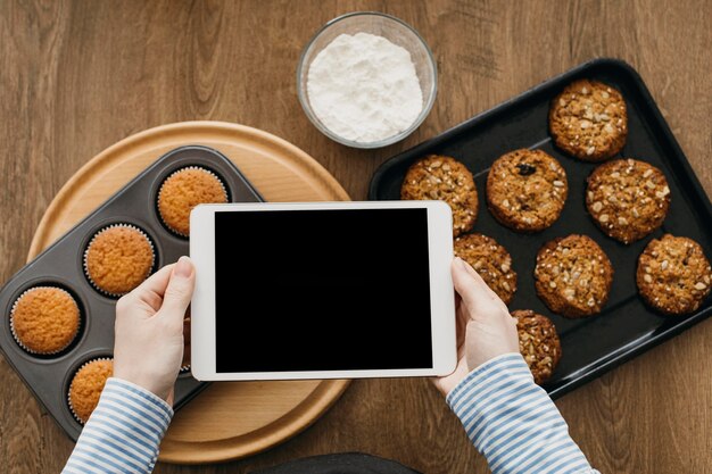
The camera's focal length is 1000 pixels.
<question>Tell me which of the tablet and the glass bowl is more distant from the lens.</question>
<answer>Probably the glass bowl.</answer>
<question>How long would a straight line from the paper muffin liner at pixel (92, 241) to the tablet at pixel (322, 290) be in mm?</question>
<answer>Around 225 millimetres, point to point.</answer>
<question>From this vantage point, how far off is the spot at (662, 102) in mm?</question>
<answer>I'd estimate 970 millimetres.</answer>
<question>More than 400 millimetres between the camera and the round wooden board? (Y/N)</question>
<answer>Y.</answer>
